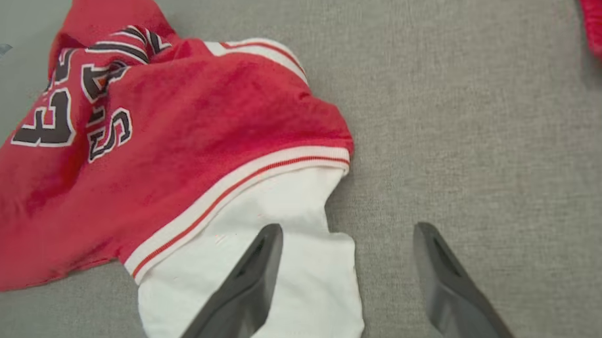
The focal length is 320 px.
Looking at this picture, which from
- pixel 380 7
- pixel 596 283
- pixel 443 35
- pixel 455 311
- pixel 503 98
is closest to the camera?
pixel 455 311

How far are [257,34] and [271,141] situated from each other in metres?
0.109

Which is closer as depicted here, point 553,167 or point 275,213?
point 553,167

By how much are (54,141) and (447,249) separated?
0.261m

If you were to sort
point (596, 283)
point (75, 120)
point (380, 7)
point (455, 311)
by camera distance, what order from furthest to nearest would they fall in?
point (75, 120), point (380, 7), point (596, 283), point (455, 311)

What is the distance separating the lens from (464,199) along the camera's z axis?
133 millimetres

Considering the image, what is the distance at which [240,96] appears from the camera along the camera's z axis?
169 millimetres

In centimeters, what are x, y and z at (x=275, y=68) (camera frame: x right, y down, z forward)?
(-1.2, -5.0, 16.4)

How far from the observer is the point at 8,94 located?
432 millimetres

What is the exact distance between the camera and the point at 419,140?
0.152 meters

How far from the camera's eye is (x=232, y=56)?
0.563ft

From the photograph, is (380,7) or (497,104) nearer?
(497,104)

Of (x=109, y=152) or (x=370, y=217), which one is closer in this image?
(x=370, y=217)

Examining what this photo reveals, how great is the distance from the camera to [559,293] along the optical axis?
0.347ft

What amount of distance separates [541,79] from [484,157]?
4.7 centimetres

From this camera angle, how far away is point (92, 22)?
0.254 metres

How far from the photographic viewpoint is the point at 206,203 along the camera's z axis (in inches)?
7.27

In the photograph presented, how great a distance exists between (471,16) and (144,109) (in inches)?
7.69

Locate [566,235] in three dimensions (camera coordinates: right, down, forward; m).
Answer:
(0.101, 0.025, 0.110)

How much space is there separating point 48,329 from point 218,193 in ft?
0.531

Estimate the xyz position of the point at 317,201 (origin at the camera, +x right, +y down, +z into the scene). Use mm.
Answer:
(8, 15, 152)

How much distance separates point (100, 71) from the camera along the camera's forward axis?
0.717 feet

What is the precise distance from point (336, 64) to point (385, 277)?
125mm
